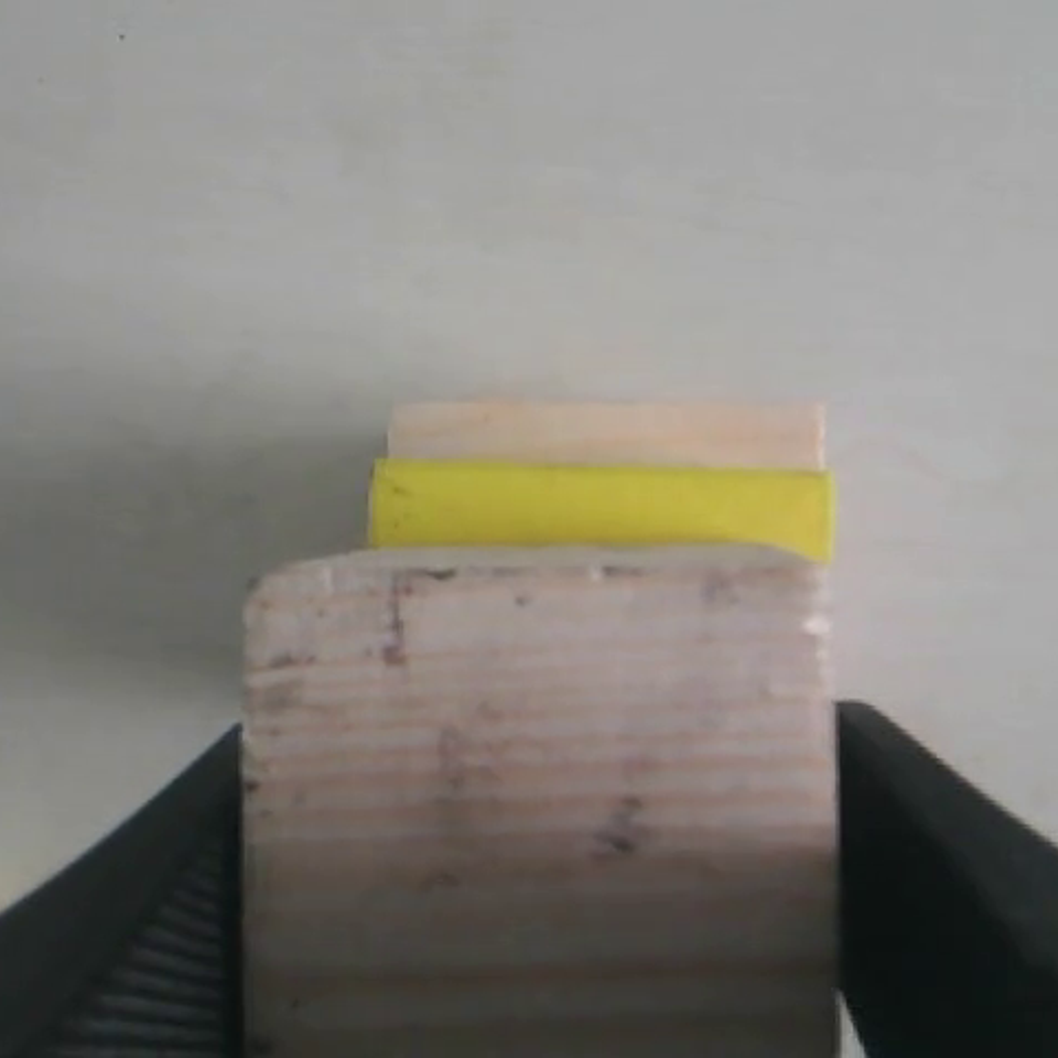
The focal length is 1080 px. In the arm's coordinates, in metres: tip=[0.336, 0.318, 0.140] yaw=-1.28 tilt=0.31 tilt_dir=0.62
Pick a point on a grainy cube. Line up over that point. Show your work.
Grainy cube: at (538, 796)
Going straight down, the gripper lands at: (558, 791)
Gap right in the image ≈ 0.001 m
Gap up in the image ≈ 0.009 m
Image right, in the arm's axes = (cos(yaw), sin(yaw)) = (cos(-1.28), sin(-1.28)) = (0.287, -0.958)
Image up, in the arm's axes = (-sin(yaw), cos(yaw)) = (0.958, 0.287)
Move = gap right · image right + gap up · image up = 0.001 · (0.287, -0.958) + 0.009 · (0.958, 0.287) = (0.009, 0.002) m
Target = tip + move = (0.336, 0.318) + (0.009, 0.002) = (0.345, 0.320) m
Length of the move = √(0.009² + 0.002²) = 0.009 m
Lined up before moving (within 0.02 m)? 0.009 < 0.02, so yes
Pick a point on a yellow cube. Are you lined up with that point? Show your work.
Yellow cube: at (598, 503)
Going straight down, the gripper lands at: (558, 791)
Gap right in the image ≈ 0.003 m
Gap up in the image ≈ 0.030 m
Image right, in the arm's axes = (cos(yaw), sin(yaw)) = (cos(-1.28), sin(-1.28)) = (0.287, -0.958)
Image up, in the arm's axes = (-sin(yaw), cos(yaw)) = (0.958, 0.287)
Move = gap right · image right + gap up · image up = 0.003 · (0.287, -0.958) + 0.030 · (0.958, 0.287) = (0.030, 0.006) m
Target = tip + move = (0.336, 0.318) + (0.030, 0.006) = (0.366, 0.324) m
Length of the move = √(0.030² + 0.006²) = 0.031 m
Lined up (within 0.02 m)? 0.031 ≥ 0.02, so no
